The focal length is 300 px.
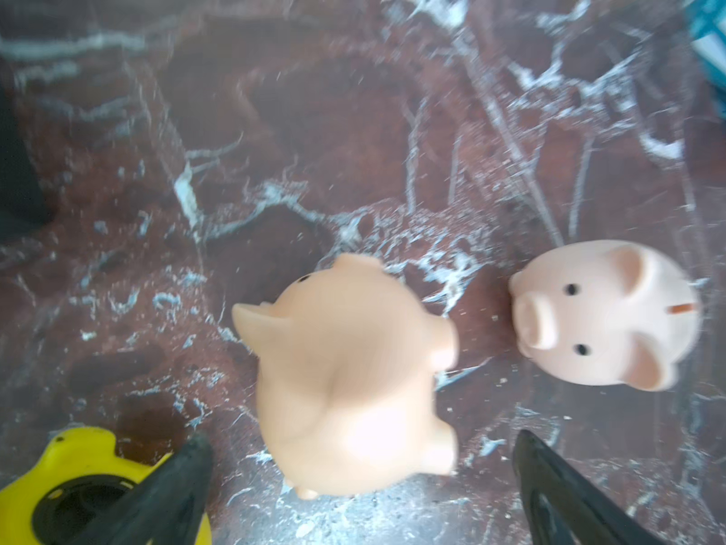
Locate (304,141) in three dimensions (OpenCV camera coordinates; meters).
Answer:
(-0.048, -0.100, 0.248)

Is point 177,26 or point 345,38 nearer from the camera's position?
point 177,26

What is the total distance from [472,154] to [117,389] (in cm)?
33.0

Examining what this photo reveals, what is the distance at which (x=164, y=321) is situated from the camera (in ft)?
0.678

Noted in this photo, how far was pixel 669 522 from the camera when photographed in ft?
0.980

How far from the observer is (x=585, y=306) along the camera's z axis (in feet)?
0.652

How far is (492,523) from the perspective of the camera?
251mm

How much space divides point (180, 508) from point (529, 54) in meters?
0.434

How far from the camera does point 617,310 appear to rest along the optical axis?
19.0cm

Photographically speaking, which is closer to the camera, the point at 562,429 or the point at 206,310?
the point at 206,310

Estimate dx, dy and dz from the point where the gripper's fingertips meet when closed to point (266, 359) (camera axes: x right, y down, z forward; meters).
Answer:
(-0.044, -0.012, 0.046)

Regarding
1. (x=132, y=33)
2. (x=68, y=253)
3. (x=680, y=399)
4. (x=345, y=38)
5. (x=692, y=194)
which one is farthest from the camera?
(x=692, y=194)

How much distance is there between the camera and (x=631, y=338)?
0.614 feet

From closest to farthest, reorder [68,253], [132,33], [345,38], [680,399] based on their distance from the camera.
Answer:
1. [68,253]
2. [132,33]
3. [345,38]
4. [680,399]

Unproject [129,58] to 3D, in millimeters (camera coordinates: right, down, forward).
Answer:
(-171, -147, 221)

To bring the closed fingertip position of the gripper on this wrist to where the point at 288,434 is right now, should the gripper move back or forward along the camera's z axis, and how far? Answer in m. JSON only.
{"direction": "forward", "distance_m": 0.042}

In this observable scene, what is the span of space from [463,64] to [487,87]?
0.032 m

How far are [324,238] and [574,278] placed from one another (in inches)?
7.04

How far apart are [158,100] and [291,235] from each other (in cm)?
13.3

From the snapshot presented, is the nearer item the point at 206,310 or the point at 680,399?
the point at 206,310

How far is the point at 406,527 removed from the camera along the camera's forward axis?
232 mm

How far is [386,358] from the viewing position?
138 mm

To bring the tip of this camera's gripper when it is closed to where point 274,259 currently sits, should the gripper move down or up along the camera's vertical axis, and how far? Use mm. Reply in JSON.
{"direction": "up", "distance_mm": 60}

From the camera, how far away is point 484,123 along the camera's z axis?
0.299 metres

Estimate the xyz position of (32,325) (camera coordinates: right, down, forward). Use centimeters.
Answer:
(-20.5, 3.1, 18.7)

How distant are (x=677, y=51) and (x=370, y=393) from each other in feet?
1.906

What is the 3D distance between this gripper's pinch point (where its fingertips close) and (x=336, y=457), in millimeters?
47
